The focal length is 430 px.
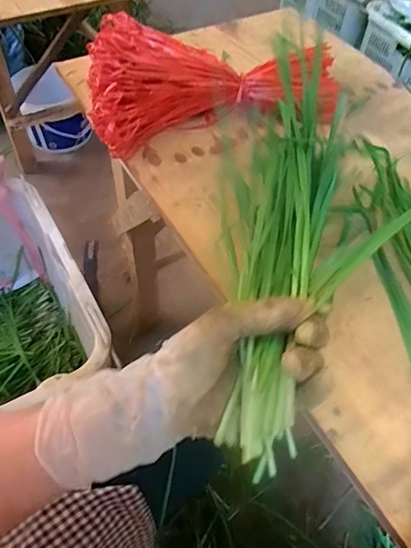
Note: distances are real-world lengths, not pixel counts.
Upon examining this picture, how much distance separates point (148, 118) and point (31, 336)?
0.569 metres

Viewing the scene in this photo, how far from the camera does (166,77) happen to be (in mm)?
548

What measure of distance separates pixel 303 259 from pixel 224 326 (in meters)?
0.070

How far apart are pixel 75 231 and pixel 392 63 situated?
113.1cm

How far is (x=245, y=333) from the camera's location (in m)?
0.261

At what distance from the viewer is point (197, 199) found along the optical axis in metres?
0.498

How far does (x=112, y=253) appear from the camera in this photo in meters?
1.175

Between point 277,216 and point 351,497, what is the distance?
777 mm

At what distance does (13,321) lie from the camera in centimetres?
90.5

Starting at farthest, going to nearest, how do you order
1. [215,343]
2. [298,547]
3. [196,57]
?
1. [298,547]
2. [196,57]
3. [215,343]

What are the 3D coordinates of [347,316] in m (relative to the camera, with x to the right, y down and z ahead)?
(0.136, 0.040, 0.414)

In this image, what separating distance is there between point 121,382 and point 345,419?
7.86 inches

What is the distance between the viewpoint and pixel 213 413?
264 millimetres

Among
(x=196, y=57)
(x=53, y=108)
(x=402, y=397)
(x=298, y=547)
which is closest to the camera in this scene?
(x=402, y=397)

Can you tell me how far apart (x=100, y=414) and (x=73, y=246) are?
1.041 metres

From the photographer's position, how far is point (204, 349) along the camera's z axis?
258 mm

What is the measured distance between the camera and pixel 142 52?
21.47 inches

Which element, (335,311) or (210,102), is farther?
(210,102)

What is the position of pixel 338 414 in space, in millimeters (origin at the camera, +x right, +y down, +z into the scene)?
(111, 119, 364)

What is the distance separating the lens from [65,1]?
78.3 centimetres

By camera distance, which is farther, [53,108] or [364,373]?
[53,108]

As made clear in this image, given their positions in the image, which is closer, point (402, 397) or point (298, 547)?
point (402, 397)

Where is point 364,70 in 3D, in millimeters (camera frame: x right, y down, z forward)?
(257, -330, 711)
